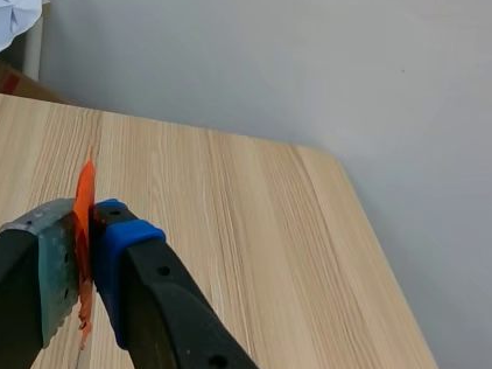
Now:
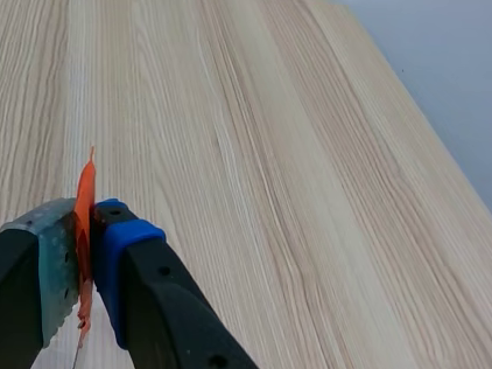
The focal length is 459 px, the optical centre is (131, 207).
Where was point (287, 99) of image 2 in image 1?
[273, 253]
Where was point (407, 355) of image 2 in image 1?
out of view
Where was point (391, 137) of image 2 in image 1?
[359, 292]
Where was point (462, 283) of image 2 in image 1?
out of view
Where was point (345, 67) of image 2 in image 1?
[327, 221]
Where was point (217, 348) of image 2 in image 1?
on the gripper
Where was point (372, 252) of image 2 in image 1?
out of view
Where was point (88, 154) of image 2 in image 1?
hidden
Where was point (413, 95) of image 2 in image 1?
[393, 237]
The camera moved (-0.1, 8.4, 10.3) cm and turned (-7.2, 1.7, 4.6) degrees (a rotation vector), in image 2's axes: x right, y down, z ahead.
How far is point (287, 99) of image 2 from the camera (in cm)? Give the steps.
Match in image 1: (273, 253)
Lens distortion: small
Corrected for the turn = (273, 253) rotated by (7.2, -1.7, -4.6) degrees = (259, 184)
Disparity in y = 184 - 99 = 85 px
Pixels from centre = 184 - 207 = -23 px
Depth = (focal length * move down - pixels from centre * move ahead) / disparity = (459 * 8.4 - (-23) * 10.3) / 85 = (3855.6 - (-236.9)) / 85 = 4092.5 / 85 = 48.1 cm
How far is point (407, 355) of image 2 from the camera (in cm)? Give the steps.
Match in image 1: out of view, so can't triangulate
Depth by eye: about 31.6 cm
